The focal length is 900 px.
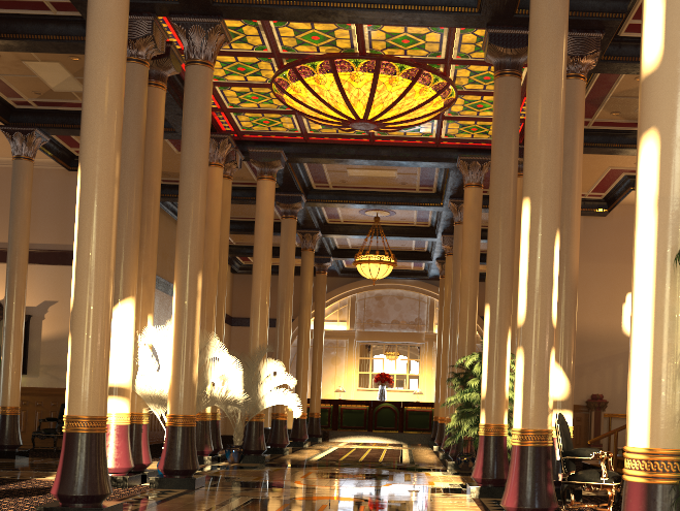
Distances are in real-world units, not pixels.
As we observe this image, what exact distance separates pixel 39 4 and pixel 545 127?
7686mm

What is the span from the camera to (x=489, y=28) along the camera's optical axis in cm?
1163

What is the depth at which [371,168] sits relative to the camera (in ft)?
64.5

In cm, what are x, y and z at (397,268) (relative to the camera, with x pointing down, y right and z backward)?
(50, 213, -3258)

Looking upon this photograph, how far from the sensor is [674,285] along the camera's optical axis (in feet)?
12.1

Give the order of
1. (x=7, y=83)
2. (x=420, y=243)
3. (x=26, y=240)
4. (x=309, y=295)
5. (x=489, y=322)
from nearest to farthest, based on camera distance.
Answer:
(x=489, y=322), (x=7, y=83), (x=26, y=240), (x=309, y=295), (x=420, y=243)

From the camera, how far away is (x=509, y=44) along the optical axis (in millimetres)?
11610

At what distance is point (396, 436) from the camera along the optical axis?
28597 mm

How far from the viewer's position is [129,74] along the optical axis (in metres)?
12.0

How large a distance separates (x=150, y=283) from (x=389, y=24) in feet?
15.0

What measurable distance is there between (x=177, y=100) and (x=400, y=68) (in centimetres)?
387

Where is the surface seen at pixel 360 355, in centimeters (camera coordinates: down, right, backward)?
(369, 83, -3303)

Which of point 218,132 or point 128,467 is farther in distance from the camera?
point 218,132

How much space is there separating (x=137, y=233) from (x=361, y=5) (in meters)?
3.93

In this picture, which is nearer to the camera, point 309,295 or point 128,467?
point 128,467

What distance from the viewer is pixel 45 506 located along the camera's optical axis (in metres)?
7.67

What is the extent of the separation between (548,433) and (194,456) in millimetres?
5230

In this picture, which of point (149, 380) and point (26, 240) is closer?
point (149, 380)

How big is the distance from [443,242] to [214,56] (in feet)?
43.8

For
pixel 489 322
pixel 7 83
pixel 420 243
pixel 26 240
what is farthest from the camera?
pixel 420 243

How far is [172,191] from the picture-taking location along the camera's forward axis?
72.0 ft

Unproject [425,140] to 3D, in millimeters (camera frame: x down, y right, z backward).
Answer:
(-2120, 1610, -17265)

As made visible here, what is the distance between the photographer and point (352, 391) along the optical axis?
32.7m
